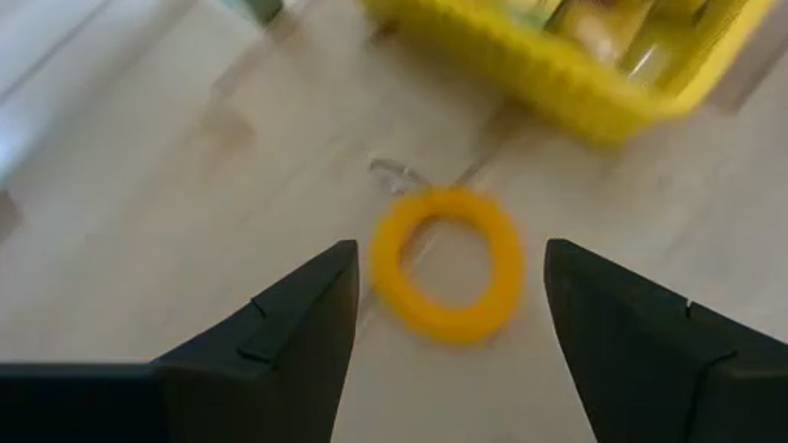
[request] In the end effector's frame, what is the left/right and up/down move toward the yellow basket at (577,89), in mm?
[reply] 36 mm to the right; 30 mm up
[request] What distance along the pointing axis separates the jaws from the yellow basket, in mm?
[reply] approximately 39 mm
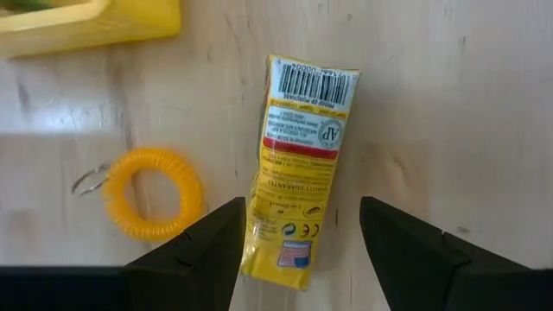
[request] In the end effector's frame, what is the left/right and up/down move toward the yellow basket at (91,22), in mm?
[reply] 85 mm to the left; 68 mm up
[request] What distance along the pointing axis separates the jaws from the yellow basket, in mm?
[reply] approximately 25 mm
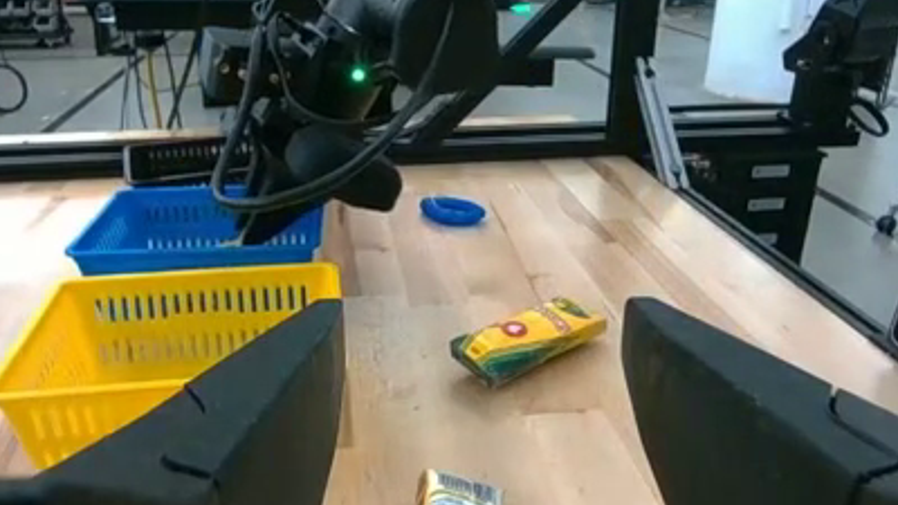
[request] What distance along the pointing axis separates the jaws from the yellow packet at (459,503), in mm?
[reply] approximately 132 mm
